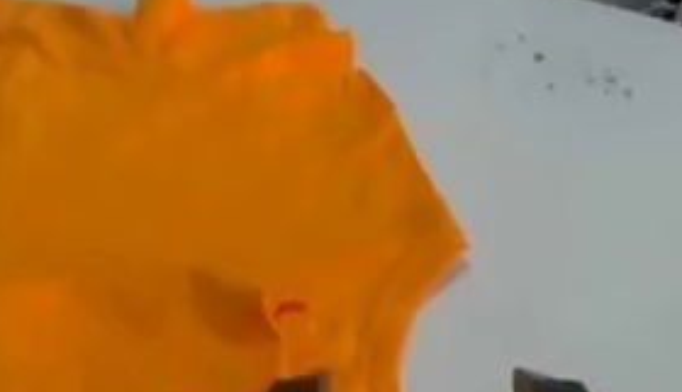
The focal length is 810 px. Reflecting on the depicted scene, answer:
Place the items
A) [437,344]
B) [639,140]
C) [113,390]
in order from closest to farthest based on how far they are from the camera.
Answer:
1. [113,390]
2. [437,344]
3. [639,140]

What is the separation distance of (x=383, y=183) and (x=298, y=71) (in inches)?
4.62

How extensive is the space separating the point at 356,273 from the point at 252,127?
12.3cm

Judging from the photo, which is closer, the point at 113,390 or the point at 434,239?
the point at 113,390

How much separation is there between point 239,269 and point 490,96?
9.74 inches

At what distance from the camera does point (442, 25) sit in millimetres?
610

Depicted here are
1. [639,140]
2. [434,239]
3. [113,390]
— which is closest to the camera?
[113,390]

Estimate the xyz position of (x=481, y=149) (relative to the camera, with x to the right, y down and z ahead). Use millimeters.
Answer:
(85, -28, 482)

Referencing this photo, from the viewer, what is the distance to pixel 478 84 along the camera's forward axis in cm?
55.0

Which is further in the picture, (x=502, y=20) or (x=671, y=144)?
(x=502, y=20)

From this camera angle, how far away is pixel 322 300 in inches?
14.16

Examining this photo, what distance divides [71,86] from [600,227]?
304 mm

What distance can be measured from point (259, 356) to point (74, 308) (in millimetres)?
78

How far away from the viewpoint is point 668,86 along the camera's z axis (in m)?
0.603

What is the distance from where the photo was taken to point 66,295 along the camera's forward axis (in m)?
0.336

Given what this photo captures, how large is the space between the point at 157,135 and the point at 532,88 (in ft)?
0.871

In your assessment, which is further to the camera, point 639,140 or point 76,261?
point 639,140

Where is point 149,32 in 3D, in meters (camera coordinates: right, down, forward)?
(-0.116, -0.099, 0.500)

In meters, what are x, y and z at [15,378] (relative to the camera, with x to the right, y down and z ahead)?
(-0.118, 0.067, 0.299)

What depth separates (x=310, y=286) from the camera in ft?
1.199

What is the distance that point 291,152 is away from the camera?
0.443m

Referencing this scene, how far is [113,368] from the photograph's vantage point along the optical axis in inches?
12.34

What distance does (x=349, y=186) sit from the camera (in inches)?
16.78
